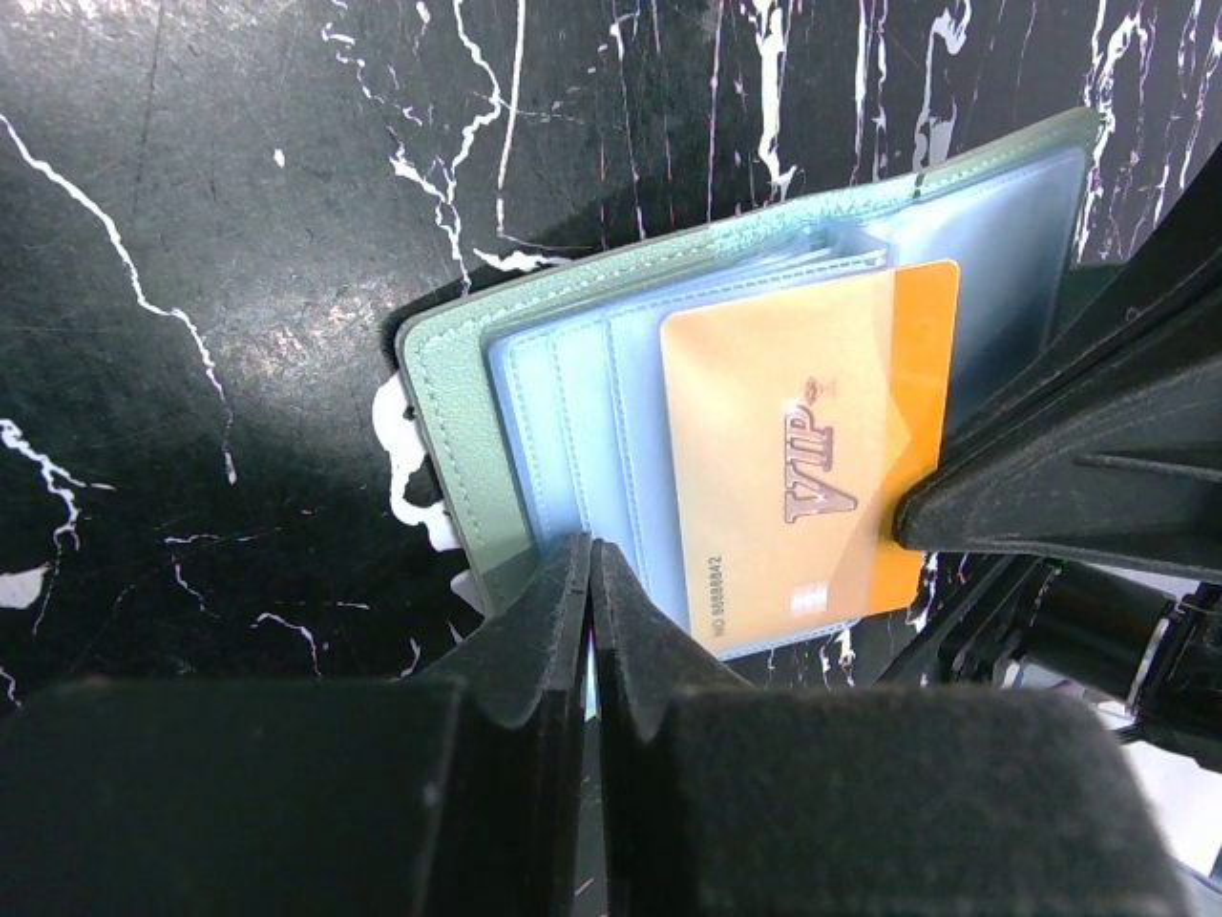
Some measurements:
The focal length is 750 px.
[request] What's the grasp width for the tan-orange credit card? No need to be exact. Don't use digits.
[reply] fifty-four millimetres
